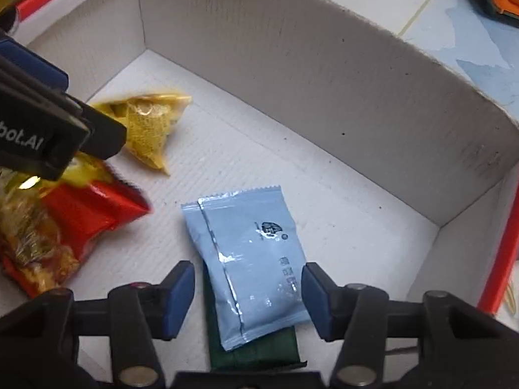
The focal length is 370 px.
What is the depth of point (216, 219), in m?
0.20
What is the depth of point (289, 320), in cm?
17.4
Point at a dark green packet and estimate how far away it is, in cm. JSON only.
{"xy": [275, 350], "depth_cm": 18.1}
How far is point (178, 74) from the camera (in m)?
0.28
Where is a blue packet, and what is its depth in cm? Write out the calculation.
Position in the image: (244, 234)
Opposite edges: (209, 276), (301, 249)
Size in pixels = sqrt((301 - 209)**2 + (276 - 249)**2) = 96 px
Actual size ~ 5.0 cm
Distance = focal length * actual size / size in pixels = 370 * 5.0 / 96 = 19.3 cm
